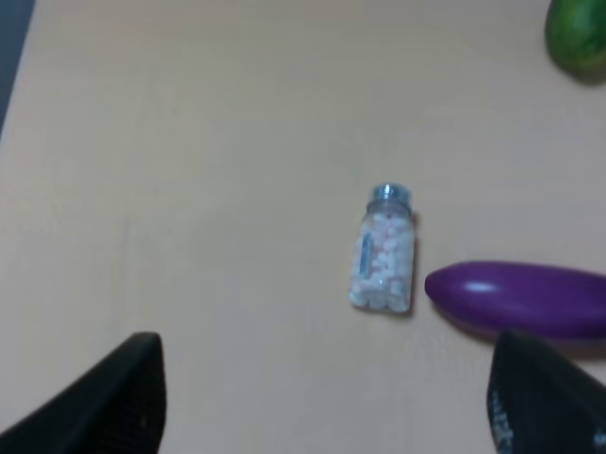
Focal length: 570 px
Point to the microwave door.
No microwave door in view, so I can't say.

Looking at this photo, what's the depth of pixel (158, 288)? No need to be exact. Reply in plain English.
Estimated at 40 centimetres.

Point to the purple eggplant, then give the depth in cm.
(521, 298), 35 centimetres

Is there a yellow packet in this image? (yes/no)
no

